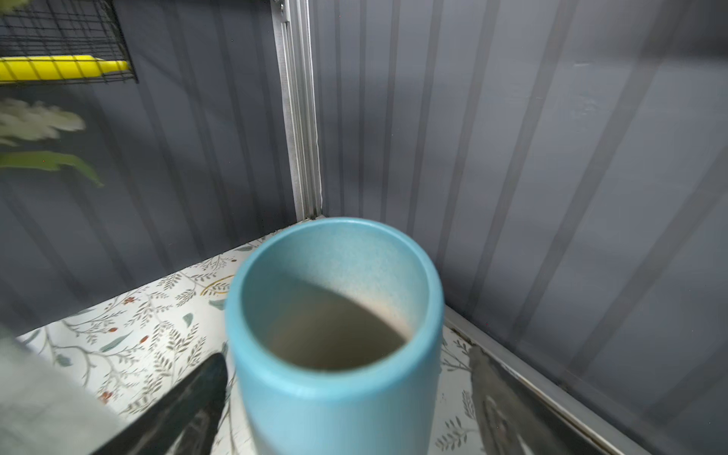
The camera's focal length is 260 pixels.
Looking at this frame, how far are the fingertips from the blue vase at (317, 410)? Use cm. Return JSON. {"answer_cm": 3.7}
